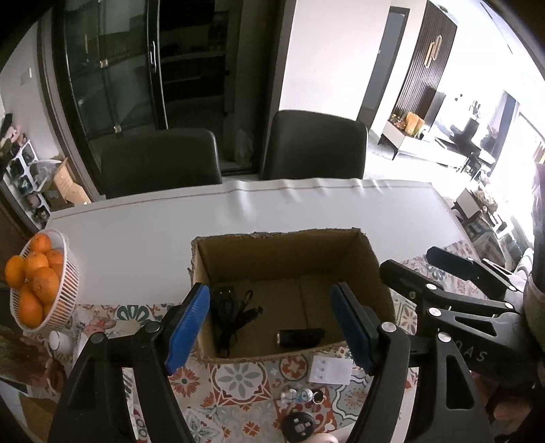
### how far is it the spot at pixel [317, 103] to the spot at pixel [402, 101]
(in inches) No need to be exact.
68 inches

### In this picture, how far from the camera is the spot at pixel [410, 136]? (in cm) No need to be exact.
191 centimeters

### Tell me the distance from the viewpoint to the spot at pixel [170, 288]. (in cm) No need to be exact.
35 centimeters

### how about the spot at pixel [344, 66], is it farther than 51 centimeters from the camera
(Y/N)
Y

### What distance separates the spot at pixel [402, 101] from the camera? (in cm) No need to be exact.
187 centimeters

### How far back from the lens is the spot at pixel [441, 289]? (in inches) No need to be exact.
3 inches

